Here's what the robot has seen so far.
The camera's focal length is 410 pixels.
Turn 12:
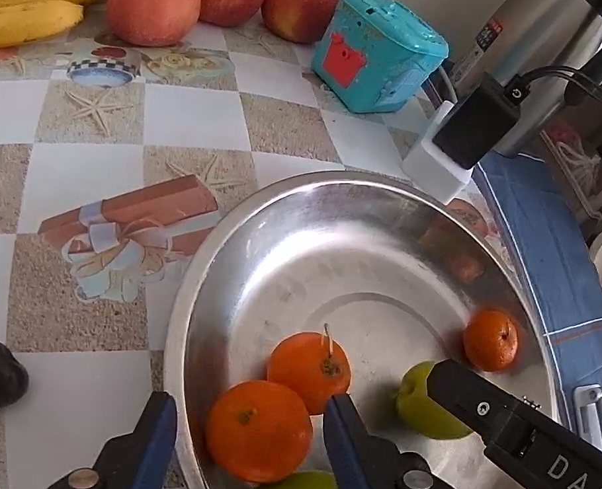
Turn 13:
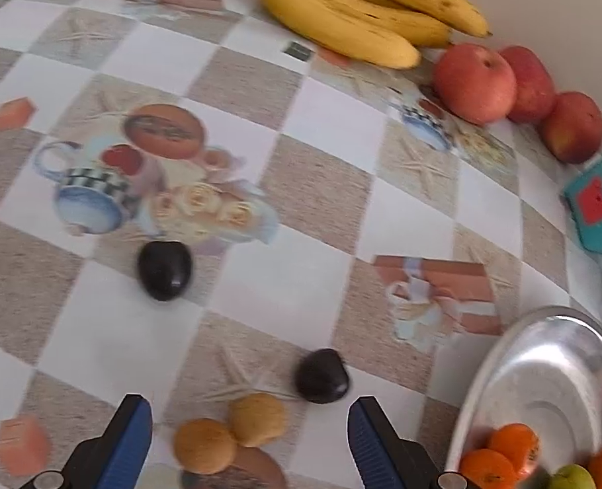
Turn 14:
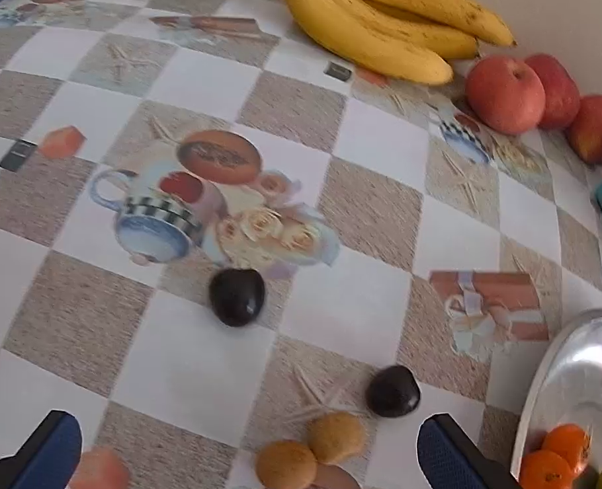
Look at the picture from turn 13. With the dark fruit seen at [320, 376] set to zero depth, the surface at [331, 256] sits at 4.8 cm.
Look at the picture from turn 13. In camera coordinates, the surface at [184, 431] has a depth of 15.4 cm.
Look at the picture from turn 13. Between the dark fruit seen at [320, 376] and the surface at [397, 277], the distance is 8.5 cm.
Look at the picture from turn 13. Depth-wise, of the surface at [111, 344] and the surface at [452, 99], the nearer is the surface at [111, 344].
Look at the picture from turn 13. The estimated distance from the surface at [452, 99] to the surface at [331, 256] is 18.9 cm.
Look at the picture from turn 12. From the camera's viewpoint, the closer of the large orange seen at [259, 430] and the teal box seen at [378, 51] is the large orange.
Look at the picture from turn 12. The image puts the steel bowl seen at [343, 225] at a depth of 23.6 cm.
